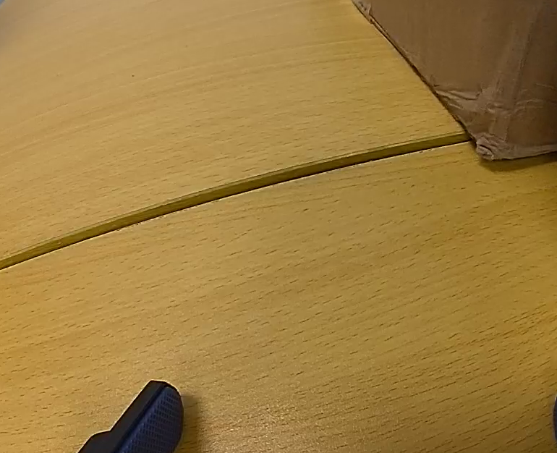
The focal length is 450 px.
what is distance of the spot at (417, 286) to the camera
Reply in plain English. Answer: The spot at (417, 286) sits 125 mm from the camera.
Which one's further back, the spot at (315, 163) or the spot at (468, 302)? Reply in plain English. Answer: Of the pair the spot at (315, 163) and the spot at (468, 302), the one farther out is the spot at (315, 163).
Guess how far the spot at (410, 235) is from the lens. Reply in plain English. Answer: Measured from the camera, the spot at (410, 235) is 138 mm away.
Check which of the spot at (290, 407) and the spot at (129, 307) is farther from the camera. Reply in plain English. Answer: Of the spot at (290, 407) and the spot at (129, 307), the one farther from the camera is the spot at (129, 307).
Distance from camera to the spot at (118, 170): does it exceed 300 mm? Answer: no
